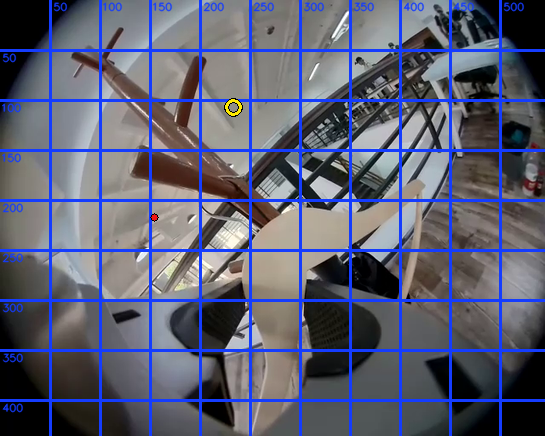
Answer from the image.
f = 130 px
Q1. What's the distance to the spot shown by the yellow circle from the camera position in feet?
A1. 13 feet.

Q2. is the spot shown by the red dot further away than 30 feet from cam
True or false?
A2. False.

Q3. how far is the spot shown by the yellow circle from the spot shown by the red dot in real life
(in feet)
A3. 17 feet.

